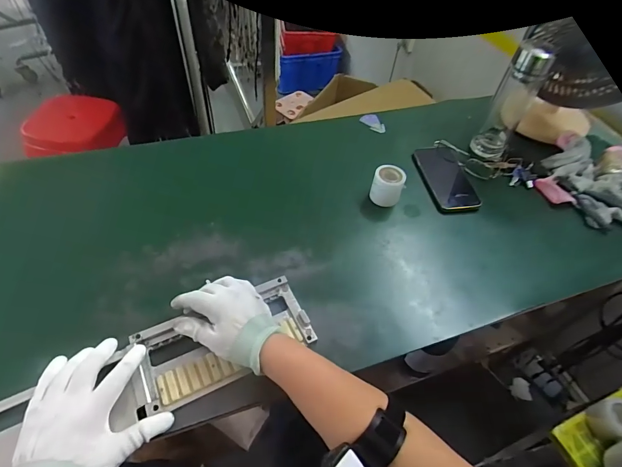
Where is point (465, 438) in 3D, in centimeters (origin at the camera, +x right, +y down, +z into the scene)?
(45.4, 60.2, 107.0)

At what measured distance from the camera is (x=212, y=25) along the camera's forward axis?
938 millimetres

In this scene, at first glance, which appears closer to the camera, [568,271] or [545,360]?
[568,271]

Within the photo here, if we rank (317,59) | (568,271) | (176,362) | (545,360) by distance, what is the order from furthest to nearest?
1. (317,59)
2. (545,360)
3. (568,271)
4. (176,362)

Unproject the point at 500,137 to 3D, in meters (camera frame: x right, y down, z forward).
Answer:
(0.376, -0.190, 0.722)

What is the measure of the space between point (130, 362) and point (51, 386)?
3.06 inches

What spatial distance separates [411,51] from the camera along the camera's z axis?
5.452 ft

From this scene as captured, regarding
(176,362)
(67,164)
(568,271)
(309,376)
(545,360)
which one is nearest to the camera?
(309,376)

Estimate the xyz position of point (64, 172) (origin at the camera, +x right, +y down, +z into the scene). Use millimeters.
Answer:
(-413, -103, 610)

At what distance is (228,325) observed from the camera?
1.288 feet

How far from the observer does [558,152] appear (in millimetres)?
704

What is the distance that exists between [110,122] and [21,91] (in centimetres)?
142.6

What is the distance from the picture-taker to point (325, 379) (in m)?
0.38

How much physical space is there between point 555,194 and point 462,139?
0.21 meters

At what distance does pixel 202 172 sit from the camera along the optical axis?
27.98 inches

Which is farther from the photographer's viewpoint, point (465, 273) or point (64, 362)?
point (465, 273)

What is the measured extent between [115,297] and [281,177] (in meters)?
0.36

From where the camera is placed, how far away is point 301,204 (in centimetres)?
69.2

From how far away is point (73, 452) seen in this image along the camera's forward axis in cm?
32.7

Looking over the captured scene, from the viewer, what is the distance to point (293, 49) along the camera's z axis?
212.3cm

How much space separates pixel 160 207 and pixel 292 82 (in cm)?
178.8

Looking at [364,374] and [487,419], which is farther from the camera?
[487,419]

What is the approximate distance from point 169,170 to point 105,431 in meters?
0.47
